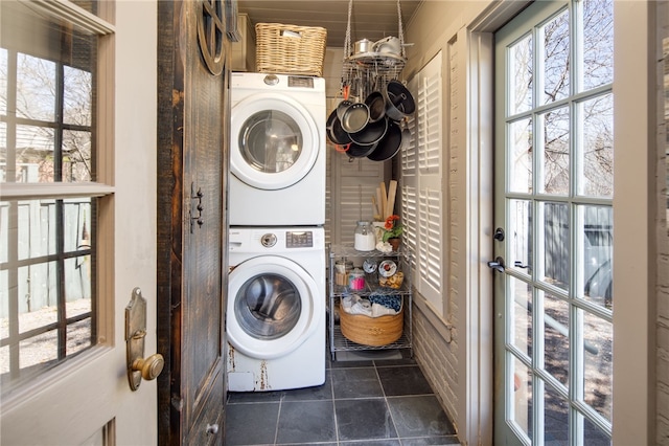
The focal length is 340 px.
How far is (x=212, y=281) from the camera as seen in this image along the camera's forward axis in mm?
1104

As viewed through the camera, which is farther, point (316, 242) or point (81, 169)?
point (316, 242)

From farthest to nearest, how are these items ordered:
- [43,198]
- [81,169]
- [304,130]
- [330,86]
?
[330,86]
[304,130]
[81,169]
[43,198]

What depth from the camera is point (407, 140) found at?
2459mm

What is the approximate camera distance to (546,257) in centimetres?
122

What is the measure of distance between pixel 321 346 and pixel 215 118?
58.8 inches

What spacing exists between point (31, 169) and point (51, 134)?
0.07m

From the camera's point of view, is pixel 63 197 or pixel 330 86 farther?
pixel 330 86

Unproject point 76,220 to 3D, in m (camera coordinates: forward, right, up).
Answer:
(0.51, -0.39, 0.00)

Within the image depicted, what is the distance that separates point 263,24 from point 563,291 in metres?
2.13

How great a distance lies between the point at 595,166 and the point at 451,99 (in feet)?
2.87

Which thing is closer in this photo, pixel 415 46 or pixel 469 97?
pixel 469 97

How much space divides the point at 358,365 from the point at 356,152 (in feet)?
5.06

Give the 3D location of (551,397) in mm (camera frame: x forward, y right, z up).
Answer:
(1194, 770, -618)

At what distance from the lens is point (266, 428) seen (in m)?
1.75

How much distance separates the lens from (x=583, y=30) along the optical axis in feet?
3.41

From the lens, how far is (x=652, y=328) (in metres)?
0.71

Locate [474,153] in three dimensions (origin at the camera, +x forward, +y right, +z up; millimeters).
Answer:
(1514, 628, 313)

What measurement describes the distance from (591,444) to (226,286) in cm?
131

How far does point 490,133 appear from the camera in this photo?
152 centimetres

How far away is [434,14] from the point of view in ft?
6.42

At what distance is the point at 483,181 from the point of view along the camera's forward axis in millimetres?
1516

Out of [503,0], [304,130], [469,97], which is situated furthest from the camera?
[304,130]
